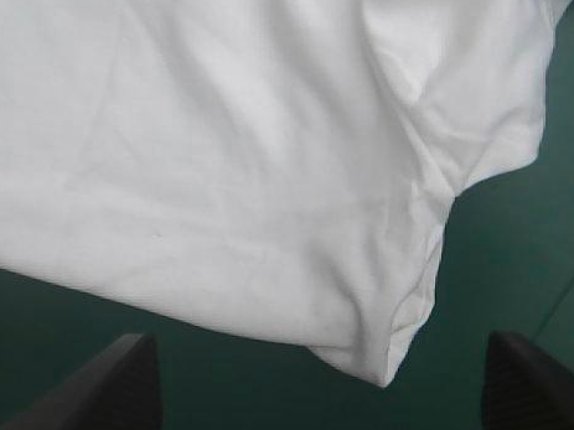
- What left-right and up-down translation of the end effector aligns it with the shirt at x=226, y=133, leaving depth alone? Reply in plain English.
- The offset is 34 mm left and 19 mm up.
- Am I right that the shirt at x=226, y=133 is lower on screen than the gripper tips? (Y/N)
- N.
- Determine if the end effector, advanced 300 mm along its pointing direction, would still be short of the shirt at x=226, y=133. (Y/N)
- N.
